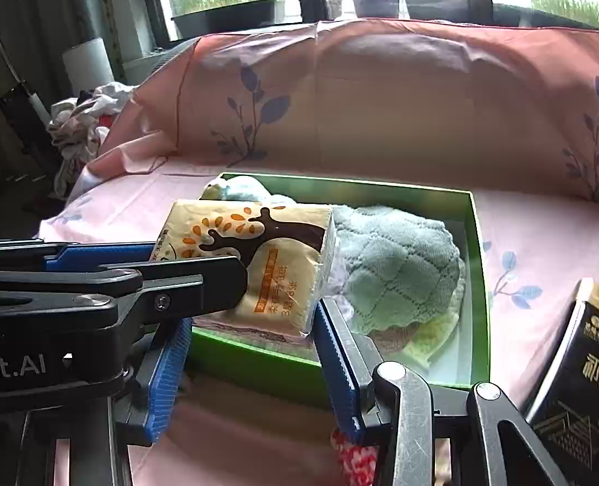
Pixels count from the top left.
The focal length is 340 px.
point column 79, row 259 z-depth: 4.5 inches
point column 191, row 409 z-depth: 9.1 inches
point column 291, row 432 z-depth: 8.4 inches
point column 245, row 426 z-depth: 8.6 inches
point column 516, row 155 z-depth: 16.1 inches
